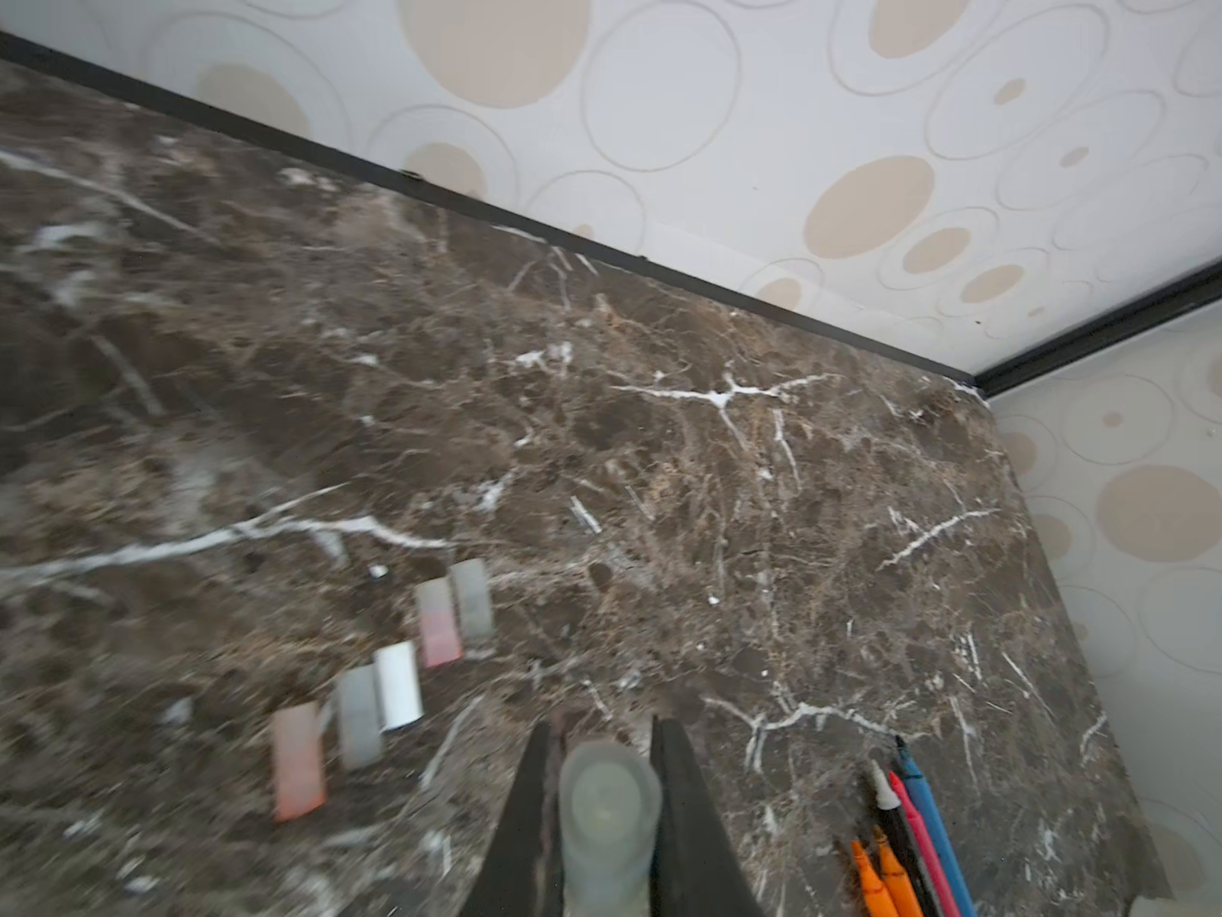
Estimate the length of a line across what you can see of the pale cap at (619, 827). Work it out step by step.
True span: about 1.3 cm
Edge pixels: (560, 827), (657, 827)
Span in pixels = 657 - 560 = 97 px
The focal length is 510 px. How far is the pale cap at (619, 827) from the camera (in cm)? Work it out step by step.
Distance from the camera = focal length * true span / span in pixels = 510 * 1.3 / 97 = 6.8 cm
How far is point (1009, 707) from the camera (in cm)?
47.1
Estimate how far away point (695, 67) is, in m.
0.32
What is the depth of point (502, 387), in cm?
31.1
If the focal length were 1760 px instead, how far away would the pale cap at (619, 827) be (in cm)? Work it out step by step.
Distance from the camera = focal length * true span / span in pixels = 1760 * 1.3 / 97 = 23.6 cm
